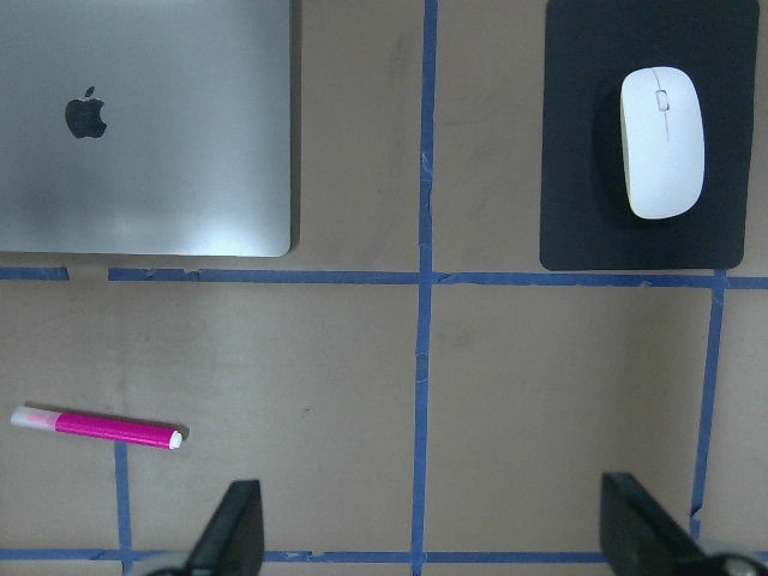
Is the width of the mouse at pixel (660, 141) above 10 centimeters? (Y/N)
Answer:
N
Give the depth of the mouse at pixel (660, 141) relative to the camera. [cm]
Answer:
40.8 centimeters
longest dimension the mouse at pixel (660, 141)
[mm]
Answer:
111 millimeters
